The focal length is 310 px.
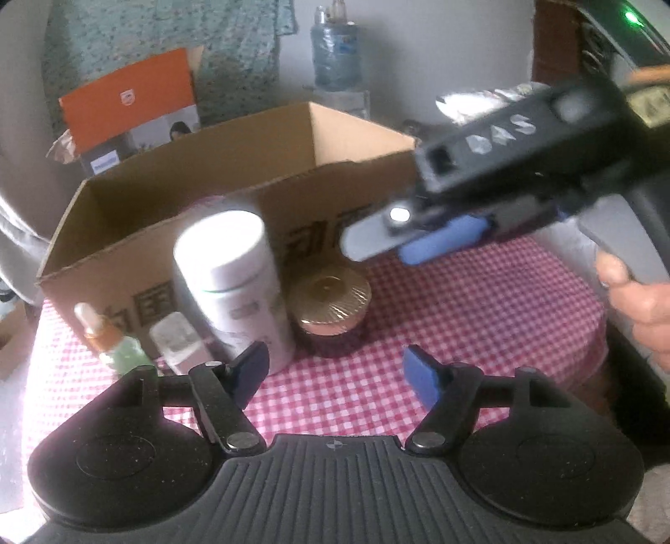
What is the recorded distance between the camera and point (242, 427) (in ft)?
0.211

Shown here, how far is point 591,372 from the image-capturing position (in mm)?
175

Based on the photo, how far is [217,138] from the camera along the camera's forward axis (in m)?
0.315

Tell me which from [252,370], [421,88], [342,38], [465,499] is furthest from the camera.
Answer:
[421,88]

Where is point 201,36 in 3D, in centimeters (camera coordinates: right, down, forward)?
(-62.5, -111.4, 103.5)

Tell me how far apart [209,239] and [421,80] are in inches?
78.90

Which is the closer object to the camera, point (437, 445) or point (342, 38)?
point (437, 445)

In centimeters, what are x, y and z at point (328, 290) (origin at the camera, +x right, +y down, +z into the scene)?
(-0.5, 0.8, 20.2)

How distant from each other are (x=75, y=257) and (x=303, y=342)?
20.1 cm

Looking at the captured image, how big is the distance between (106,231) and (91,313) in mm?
199

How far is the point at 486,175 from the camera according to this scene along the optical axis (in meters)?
0.081

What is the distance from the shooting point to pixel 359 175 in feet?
0.664

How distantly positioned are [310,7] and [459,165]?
170.9 centimetres

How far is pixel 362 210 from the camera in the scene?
0.225 meters

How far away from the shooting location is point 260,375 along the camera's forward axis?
12.1 cm

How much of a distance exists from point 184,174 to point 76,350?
0.226 m

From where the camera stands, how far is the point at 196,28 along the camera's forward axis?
0.996 meters

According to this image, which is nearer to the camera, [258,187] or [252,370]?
[252,370]

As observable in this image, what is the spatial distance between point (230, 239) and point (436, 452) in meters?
0.128

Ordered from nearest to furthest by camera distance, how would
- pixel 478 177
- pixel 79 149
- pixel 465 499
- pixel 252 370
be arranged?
pixel 465 499
pixel 478 177
pixel 252 370
pixel 79 149

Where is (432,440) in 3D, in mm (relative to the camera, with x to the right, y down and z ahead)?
(21, 36, 61)

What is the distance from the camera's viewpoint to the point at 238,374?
0.102 m

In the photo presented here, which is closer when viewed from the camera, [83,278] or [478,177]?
[478,177]
